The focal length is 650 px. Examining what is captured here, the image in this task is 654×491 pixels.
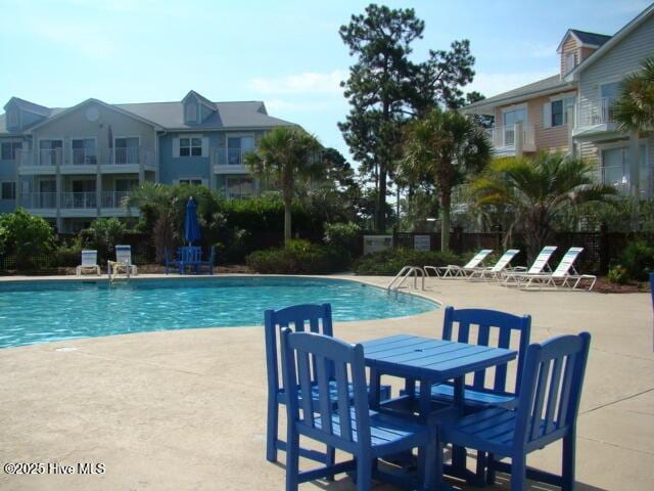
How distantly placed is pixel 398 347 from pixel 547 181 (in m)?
17.6

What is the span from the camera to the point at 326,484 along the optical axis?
158 inches

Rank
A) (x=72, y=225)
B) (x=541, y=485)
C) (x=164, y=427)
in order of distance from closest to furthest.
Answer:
(x=541, y=485), (x=164, y=427), (x=72, y=225)

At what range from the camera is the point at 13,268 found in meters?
23.8

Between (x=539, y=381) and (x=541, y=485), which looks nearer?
(x=539, y=381)

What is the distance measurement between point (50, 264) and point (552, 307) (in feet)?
61.9

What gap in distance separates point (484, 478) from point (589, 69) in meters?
26.5

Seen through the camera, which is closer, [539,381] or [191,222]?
[539,381]

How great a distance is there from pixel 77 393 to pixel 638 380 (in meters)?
5.51

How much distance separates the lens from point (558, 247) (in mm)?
22141

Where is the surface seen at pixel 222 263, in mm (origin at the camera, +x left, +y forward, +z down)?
(4310, 26922, 736)

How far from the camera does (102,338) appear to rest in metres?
9.16

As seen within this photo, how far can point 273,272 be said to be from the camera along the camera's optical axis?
78.4 feet

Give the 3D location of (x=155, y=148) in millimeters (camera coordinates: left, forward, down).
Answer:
(10366, 39625, -5849)

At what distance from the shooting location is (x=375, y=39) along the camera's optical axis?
41.8 metres

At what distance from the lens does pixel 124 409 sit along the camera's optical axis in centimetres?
545

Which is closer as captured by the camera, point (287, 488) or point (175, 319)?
point (287, 488)

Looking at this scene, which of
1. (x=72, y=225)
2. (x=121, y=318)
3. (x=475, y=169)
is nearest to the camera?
(x=121, y=318)

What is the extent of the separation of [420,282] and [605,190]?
6470mm

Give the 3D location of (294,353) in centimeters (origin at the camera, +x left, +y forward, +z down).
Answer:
(20, 402, 66)

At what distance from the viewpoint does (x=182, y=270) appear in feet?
76.3

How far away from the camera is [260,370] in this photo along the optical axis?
22.7 feet

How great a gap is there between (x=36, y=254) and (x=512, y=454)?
23.6 meters
